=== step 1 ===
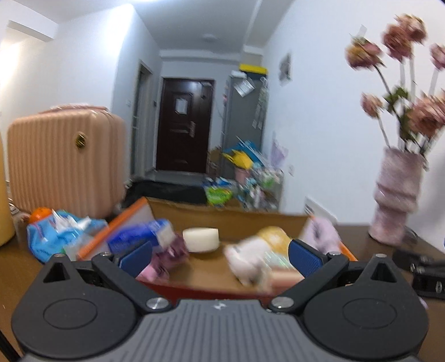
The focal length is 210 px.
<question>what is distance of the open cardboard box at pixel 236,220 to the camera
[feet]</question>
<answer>1.3 feet.</answer>
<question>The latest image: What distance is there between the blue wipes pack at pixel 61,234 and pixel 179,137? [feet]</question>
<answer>14.9 feet.</answer>
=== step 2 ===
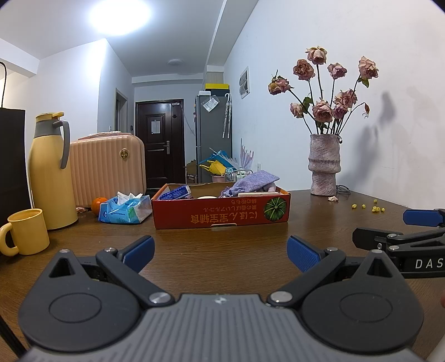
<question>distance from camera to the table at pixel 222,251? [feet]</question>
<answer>1.2 feet.</answer>
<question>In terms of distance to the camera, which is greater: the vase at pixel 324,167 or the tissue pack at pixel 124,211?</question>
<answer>The vase.</answer>
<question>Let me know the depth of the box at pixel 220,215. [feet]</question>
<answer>1.6 feet.</answer>
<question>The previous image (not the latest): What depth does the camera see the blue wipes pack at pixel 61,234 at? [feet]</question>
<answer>0.8 feet.</answer>
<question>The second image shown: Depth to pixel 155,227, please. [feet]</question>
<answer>1.5 feet.</answer>
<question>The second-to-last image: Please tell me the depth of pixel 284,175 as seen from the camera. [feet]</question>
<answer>6.5 feet.</answer>
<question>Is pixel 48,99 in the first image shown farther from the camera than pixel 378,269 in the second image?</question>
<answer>Yep.</answer>
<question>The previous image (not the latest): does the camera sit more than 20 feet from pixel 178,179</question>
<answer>Nope.</answer>
